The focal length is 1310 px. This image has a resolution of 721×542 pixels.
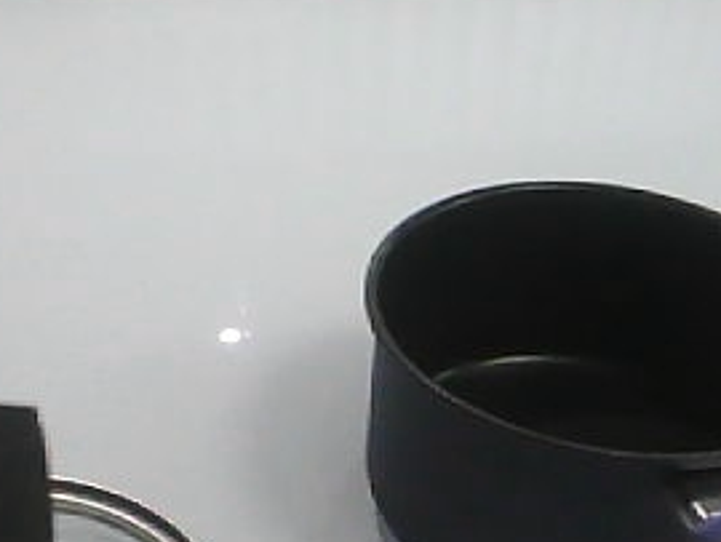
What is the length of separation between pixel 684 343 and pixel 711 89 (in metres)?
0.35

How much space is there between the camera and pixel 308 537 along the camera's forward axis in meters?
0.47

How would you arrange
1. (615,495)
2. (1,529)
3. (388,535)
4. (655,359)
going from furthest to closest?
1. (655,359)
2. (388,535)
3. (615,495)
4. (1,529)

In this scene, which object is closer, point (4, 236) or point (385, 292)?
point (385, 292)

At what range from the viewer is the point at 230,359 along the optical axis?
55.6cm

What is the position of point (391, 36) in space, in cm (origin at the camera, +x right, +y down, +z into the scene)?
(2.0, -15.7, 86.9)

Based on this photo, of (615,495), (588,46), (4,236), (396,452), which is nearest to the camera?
(615,495)

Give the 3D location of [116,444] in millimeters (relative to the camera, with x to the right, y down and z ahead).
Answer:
(-92, 65, 509)

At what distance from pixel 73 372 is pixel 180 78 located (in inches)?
11.44

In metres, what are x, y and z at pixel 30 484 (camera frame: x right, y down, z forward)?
(-0.024, 0.016, 0.100)

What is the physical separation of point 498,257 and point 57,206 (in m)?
0.24

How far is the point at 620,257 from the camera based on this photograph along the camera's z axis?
0.52 meters

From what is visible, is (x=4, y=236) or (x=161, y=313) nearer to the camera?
(x=161, y=313)

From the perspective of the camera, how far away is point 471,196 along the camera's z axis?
511 mm

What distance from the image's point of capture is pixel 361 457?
50.5cm

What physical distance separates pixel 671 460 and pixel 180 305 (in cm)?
27.5

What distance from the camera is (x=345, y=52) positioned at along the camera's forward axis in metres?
0.84

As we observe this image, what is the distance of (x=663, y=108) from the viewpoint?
0.80 metres

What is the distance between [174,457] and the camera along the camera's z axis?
50.2 centimetres

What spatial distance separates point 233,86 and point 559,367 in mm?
323

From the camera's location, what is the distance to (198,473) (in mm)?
496

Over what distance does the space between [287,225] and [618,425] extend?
0.21 metres

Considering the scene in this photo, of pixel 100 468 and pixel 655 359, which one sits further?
pixel 655 359
